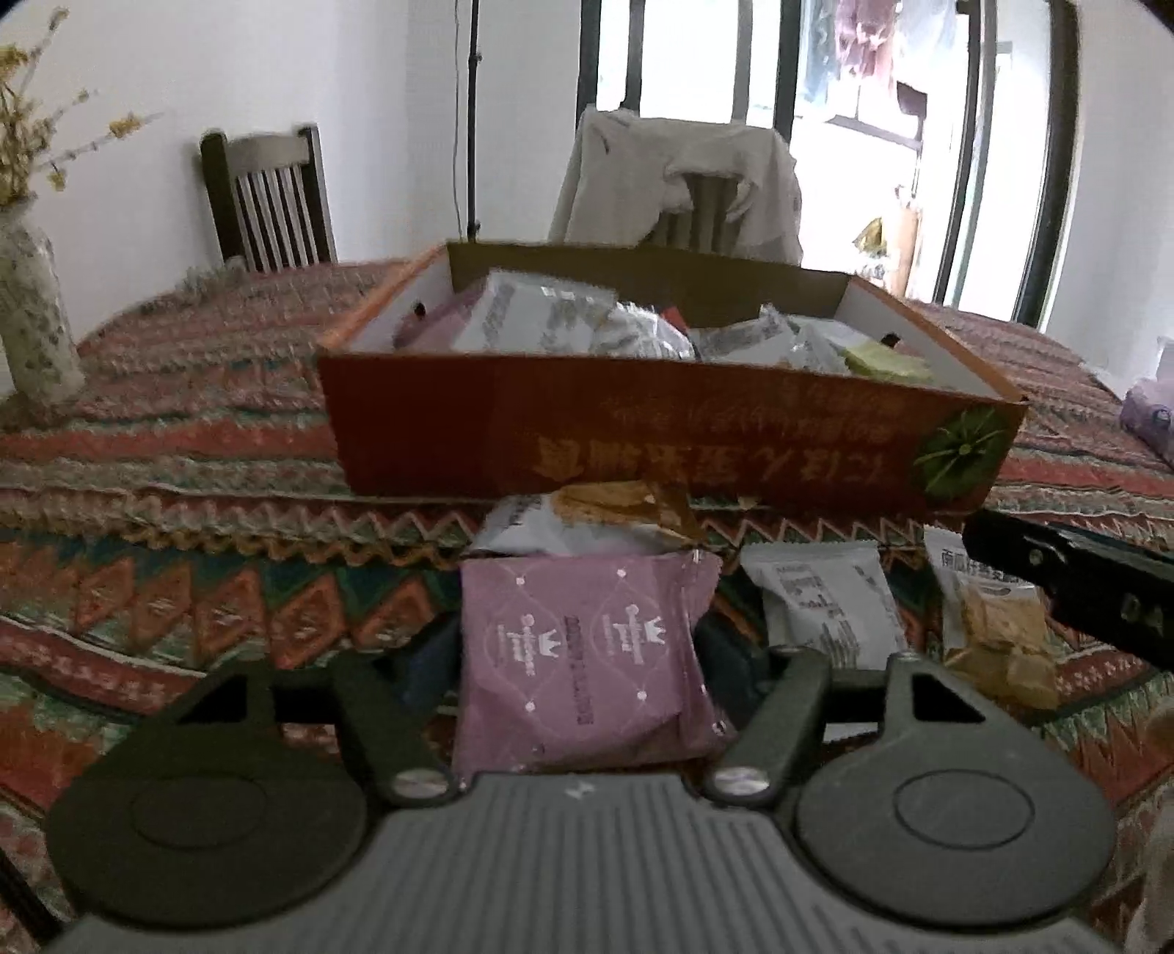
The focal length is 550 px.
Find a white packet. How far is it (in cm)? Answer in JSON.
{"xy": [830, 610], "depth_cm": 17.0}
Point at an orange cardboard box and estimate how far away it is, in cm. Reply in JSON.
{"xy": [660, 440], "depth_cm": 21.5}
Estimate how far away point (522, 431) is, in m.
0.21
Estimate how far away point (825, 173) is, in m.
2.95
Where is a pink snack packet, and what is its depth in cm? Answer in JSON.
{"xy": [587, 654], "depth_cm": 12.7}
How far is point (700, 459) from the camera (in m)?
0.22
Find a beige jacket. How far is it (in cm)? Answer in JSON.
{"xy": [682, 184], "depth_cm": 103.5}
